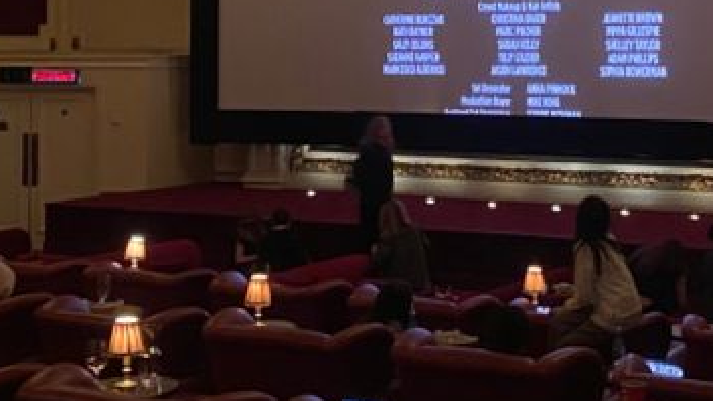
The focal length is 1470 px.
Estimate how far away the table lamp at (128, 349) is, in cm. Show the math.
Opposite edges: (126, 310), (126, 388)
True size ≈ 25.2 cm
Size in pixels = 388 − 310 = 78 px
Depth = focal length × true size ÷ size in pixels = 1470 × 25.2 ÷ 78 = 474.9 cm
